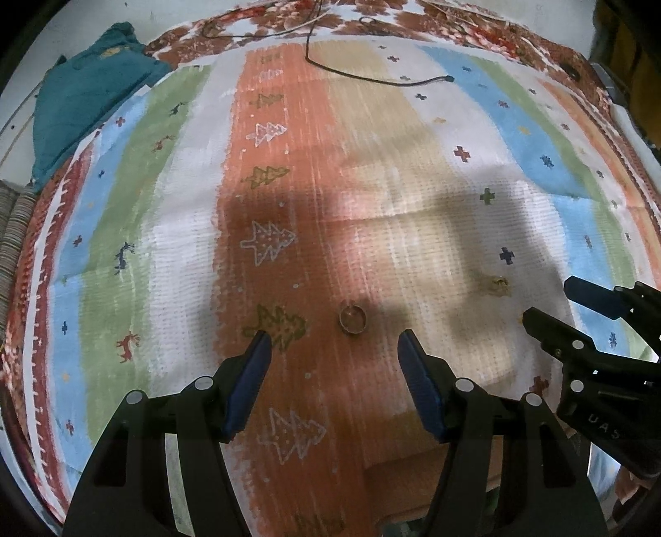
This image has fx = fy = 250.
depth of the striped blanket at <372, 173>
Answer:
20.1 centimetres
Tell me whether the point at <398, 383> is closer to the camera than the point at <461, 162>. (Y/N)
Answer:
Y
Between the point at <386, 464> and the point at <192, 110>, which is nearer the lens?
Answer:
The point at <386, 464>
